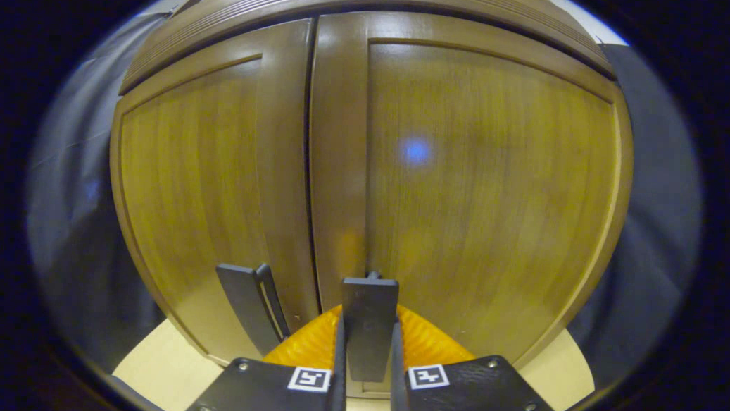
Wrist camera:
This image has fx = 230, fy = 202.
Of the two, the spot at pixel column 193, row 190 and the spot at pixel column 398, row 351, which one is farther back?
The spot at pixel column 193, row 190.
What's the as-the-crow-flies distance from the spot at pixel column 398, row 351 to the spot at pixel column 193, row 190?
17.9 centimetres.
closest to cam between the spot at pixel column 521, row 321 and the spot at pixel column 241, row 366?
The spot at pixel column 241, row 366.
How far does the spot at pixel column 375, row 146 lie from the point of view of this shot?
11.9 centimetres.
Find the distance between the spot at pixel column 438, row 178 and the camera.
12.0 centimetres.
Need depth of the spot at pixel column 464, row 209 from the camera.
12.6 centimetres.
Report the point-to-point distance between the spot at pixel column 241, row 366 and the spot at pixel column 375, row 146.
13.1 centimetres.
